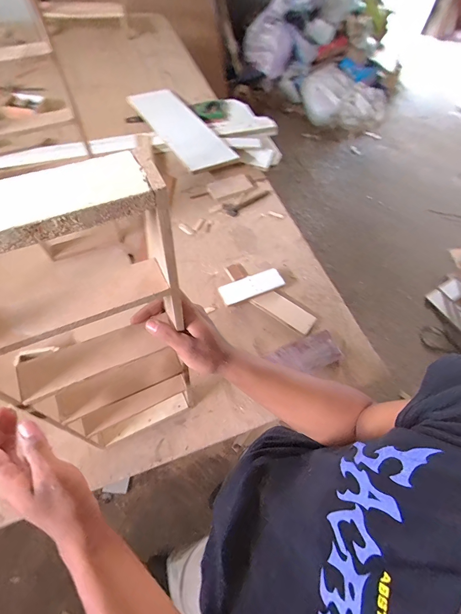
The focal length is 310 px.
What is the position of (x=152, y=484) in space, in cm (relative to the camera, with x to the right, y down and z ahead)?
(-33.0, 74.8, 130.8)

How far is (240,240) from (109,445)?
68.3 cm

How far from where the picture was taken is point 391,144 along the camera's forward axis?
2.329 meters

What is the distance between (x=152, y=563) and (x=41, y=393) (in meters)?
1.114

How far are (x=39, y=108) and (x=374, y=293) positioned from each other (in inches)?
71.36

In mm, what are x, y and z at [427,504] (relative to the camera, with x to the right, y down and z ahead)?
(138, 139, 218)

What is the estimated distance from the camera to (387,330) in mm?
1673

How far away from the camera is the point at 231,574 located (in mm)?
387

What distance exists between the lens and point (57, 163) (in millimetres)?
1019

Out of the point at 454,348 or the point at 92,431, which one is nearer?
the point at 92,431

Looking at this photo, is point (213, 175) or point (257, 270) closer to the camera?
point (257, 270)

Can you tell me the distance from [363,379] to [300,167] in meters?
1.941

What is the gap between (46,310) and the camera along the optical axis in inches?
11.56

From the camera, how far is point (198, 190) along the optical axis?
1104 mm

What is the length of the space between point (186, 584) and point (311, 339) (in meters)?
0.588

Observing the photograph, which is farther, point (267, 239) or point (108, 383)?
point (267, 239)

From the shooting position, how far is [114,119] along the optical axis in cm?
141.4

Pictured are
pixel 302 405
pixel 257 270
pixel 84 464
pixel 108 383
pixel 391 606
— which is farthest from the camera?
pixel 257 270

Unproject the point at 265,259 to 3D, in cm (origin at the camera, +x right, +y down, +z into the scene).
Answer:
(10.9, -14.9, 98.1)

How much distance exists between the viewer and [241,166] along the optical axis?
1.174m

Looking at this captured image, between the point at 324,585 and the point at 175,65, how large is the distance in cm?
210.3

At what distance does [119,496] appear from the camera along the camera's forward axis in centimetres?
128.1

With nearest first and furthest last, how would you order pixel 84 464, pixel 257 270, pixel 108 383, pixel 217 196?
pixel 108 383, pixel 84 464, pixel 257 270, pixel 217 196
